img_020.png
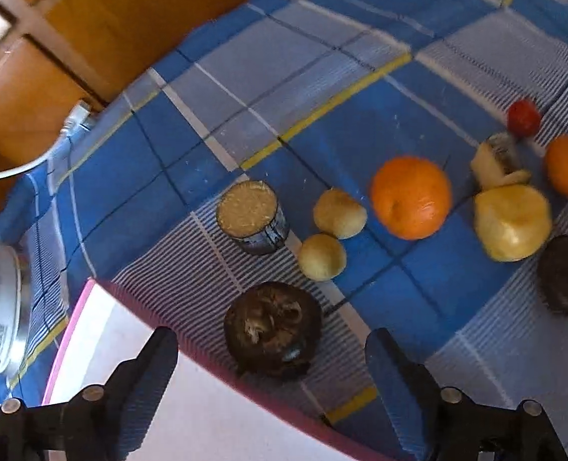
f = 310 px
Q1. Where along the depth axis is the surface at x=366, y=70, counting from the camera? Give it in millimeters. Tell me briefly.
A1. Close to 208 millimetres.

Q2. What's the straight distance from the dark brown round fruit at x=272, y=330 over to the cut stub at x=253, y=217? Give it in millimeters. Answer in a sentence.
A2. That's roughly 57 millimetres.

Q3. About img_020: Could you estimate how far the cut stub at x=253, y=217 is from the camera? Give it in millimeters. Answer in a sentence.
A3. It's roughly 156 millimetres from the lens.

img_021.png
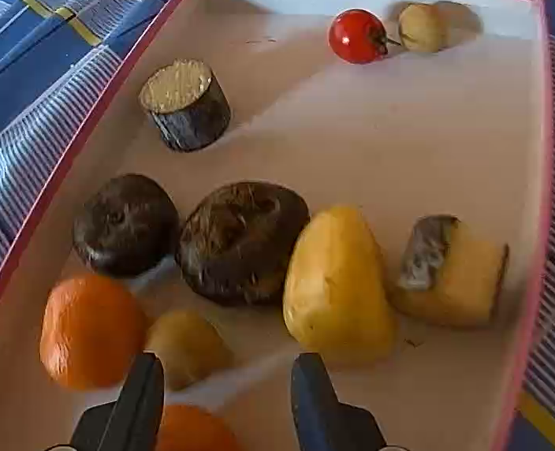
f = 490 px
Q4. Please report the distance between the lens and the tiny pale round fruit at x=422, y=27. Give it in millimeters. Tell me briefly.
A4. About 195 millimetres.

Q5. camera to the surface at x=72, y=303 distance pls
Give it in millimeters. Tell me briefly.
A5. 149 millimetres from the camera.

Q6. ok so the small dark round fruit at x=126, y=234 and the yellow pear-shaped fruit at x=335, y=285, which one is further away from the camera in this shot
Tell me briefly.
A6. Looks like the small dark round fruit.

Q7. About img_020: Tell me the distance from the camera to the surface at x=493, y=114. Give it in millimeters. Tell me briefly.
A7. Approximately 168 millimetres.

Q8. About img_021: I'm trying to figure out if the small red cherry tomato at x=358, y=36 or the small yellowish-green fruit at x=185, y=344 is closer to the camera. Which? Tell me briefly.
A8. Closer: the small yellowish-green fruit

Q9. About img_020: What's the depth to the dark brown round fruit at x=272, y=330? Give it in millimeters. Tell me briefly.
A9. 133 millimetres or so.

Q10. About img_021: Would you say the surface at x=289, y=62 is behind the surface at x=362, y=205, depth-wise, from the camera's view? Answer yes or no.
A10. Yes

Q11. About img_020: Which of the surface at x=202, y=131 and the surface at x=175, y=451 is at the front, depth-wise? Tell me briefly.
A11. The surface at x=175, y=451, by the look of it.

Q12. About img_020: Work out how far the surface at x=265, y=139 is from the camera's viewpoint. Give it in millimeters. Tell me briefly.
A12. Estimated at 206 millimetres.

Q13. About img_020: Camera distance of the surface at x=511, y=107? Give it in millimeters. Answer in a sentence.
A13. Its depth is about 149 millimetres.

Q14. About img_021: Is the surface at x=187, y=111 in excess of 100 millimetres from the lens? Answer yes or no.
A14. Yes

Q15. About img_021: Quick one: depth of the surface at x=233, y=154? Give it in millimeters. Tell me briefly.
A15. Looks like 208 millimetres.

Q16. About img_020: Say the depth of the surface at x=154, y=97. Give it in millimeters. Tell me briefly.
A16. 267 millimetres.

